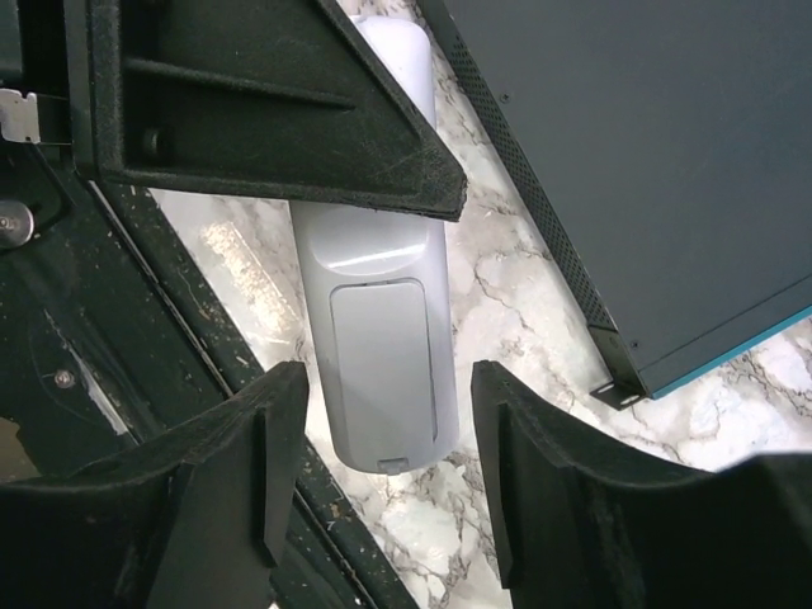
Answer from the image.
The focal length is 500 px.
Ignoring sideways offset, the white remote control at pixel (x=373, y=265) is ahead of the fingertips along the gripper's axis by 1.9 cm.
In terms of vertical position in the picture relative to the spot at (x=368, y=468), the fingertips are further up.
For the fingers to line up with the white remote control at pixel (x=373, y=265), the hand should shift 0.4 cm to the left.
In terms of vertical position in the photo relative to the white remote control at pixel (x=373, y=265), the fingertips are further down.
